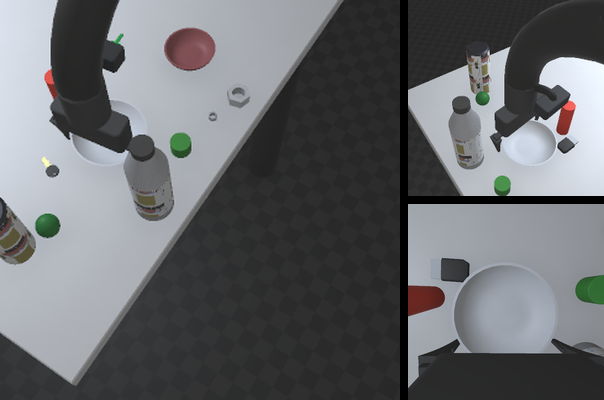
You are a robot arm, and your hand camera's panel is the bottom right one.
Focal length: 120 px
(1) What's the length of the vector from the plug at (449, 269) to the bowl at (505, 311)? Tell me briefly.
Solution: Best guess: 8.3cm.
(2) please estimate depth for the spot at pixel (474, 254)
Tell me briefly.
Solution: Around 15.1cm.
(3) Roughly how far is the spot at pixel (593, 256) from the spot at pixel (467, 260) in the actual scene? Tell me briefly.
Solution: Roughly 15.5cm in a straight line.
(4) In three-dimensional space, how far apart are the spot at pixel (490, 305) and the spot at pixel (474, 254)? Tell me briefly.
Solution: That's roughly 6.6cm.
